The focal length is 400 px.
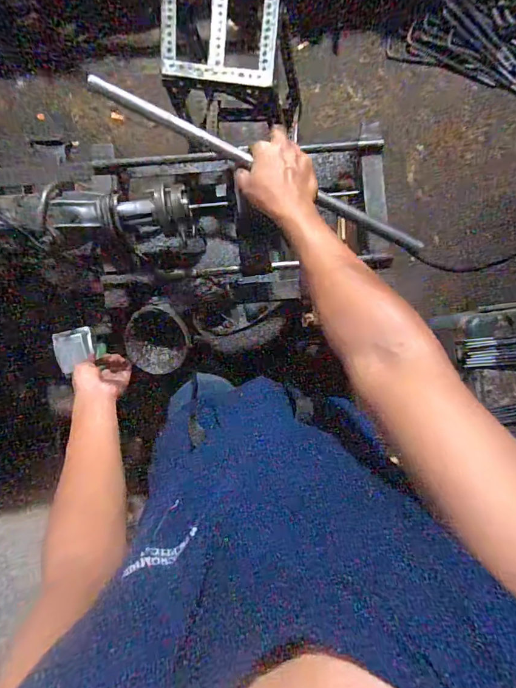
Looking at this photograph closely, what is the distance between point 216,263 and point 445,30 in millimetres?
1349

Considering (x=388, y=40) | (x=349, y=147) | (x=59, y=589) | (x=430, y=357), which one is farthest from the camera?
(x=388, y=40)

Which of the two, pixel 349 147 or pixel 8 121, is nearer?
pixel 349 147

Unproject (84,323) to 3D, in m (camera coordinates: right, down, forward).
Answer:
(-0.338, -0.042, 0.771)

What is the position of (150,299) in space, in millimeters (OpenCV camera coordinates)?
(-207, -89, 758)

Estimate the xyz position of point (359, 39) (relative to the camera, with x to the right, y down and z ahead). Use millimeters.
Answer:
(355, -1070, 1353)

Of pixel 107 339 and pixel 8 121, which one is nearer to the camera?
pixel 107 339

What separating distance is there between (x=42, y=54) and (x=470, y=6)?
154.5 cm

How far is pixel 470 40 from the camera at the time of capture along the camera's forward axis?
142.3 centimetres

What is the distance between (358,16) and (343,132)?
357 mm

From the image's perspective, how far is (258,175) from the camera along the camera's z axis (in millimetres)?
475

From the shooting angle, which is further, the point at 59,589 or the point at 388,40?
the point at 388,40

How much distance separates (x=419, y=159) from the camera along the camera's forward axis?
154.1 centimetres

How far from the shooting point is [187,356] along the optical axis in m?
0.79

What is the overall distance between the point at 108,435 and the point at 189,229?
394mm

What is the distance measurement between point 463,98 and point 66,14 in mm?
1457

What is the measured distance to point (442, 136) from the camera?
4.907 ft

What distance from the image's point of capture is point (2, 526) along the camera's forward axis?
118.8 cm

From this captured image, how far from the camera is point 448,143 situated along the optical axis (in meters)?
1.49

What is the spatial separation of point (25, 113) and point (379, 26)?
4.221 feet

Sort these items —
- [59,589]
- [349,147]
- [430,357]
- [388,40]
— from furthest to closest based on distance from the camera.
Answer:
[388,40] → [349,147] → [59,589] → [430,357]

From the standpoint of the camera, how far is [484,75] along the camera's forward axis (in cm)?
144.5

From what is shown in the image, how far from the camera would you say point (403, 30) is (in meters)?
1.35
